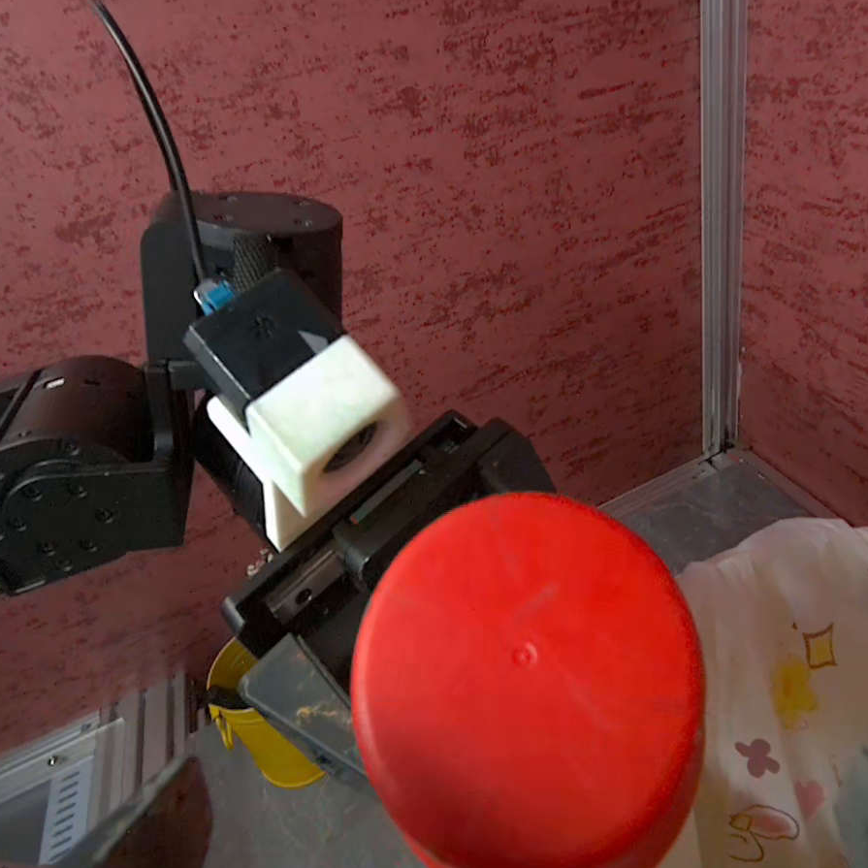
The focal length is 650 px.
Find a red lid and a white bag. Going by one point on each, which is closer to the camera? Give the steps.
Red lid: at (526, 687), depth ~ 11.3 cm
White bag: at (855, 654), depth ~ 33.6 cm
Comparison: 11.3 < 33.6
Closer to the camera: red lid
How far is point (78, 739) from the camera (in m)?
0.68
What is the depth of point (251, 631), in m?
0.20
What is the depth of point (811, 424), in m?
0.76
